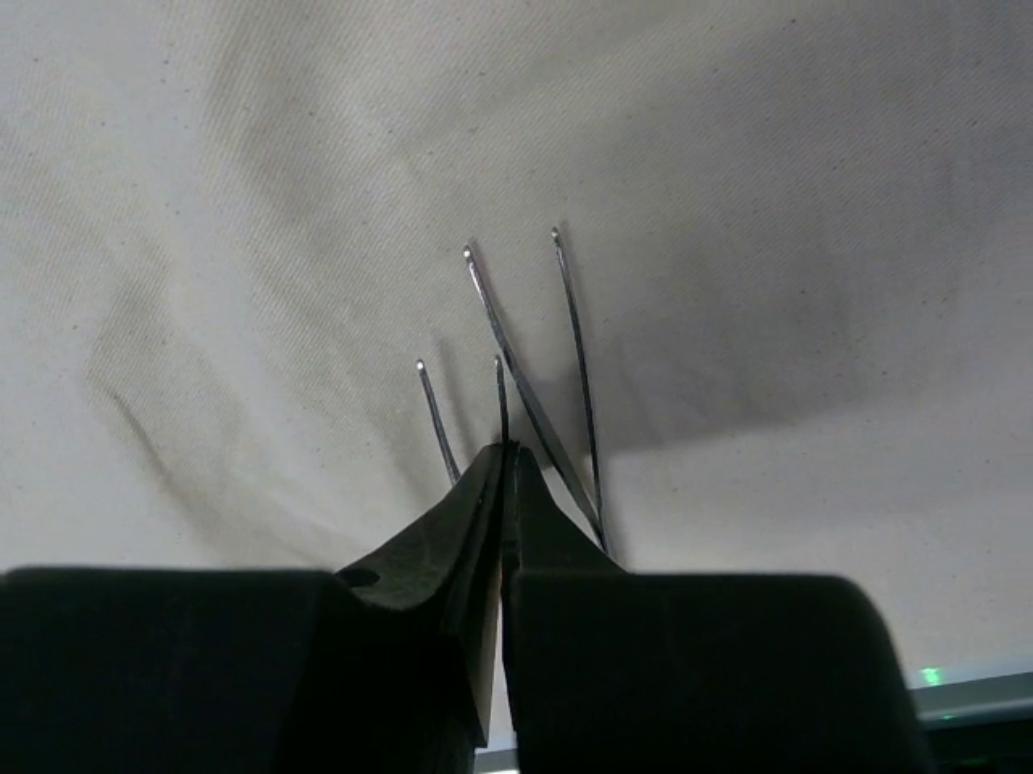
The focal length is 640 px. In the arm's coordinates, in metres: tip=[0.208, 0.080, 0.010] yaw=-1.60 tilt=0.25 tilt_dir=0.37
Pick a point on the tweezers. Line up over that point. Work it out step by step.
Tweezers: at (523, 382)
Going straight down, the gripper lands at: (508, 456)
Error right in the picture ≈ 0.003 m
Error up in the picture ≈ 0.022 m
Picture right, in the arm's axes = (cos(yaw), sin(yaw)) = (cos(-1.60), sin(-1.60)) = (-0.029, -1.000)
Picture up, in the arm's axes = (-sin(yaw), cos(yaw)) = (1.000, -0.029)
Move = error right × picture right + error up × picture up = 0.003 × (-0.029, -1.000) + 0.022 × (1.000, -0.029) = (0.022, -0.004) m
New position = tip + move = (0.208, 0.080) + (0.022, -0.004) = (0.230, 0.076) m
Distance to move = √(0.022² + (-0.004)²) = 0.022 m
Lined up already (within 0.02 m)? 0.022 ≥ 0.02, so no
